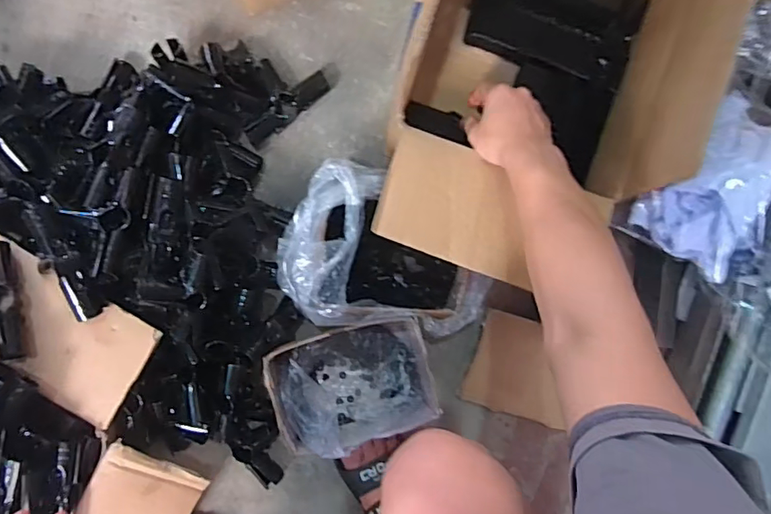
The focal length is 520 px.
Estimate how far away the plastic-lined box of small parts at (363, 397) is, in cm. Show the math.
Endpoints: (275, 415), (427, 362)
Actual size ≈ 21.9 cm
Size in the image = √((427 − 275)² + (415 − 362)²) = 161 px
Distance from the camera = focal length × actual size / size in the image = 520 × 21.9 / 161 = 70.7 cm
